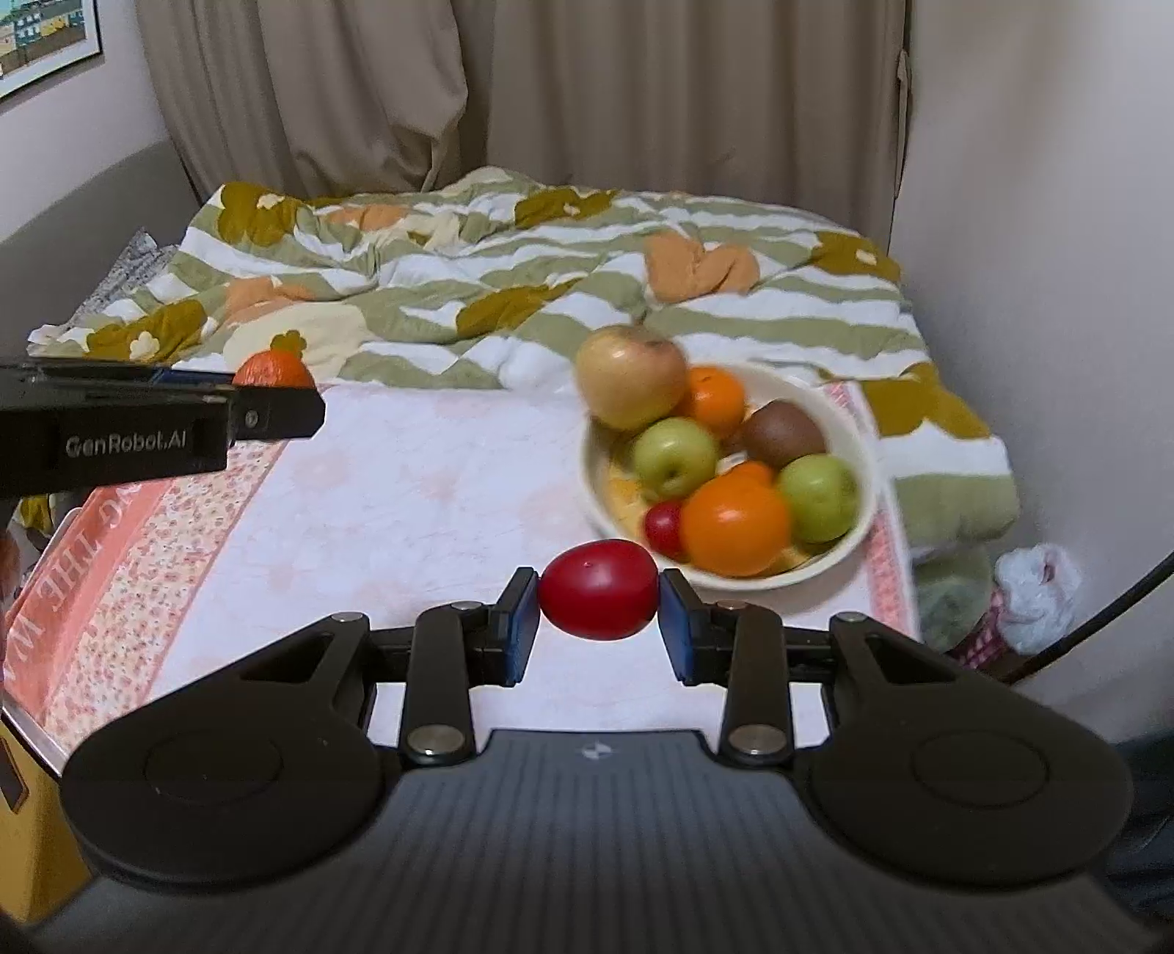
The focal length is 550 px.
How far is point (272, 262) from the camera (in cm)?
99.9
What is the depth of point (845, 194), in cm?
129.1
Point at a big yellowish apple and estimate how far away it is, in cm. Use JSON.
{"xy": [629, 372], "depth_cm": 32.9}
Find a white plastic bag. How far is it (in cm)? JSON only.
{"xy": [1037, 581], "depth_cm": 56.1}
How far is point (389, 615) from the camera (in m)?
0.31
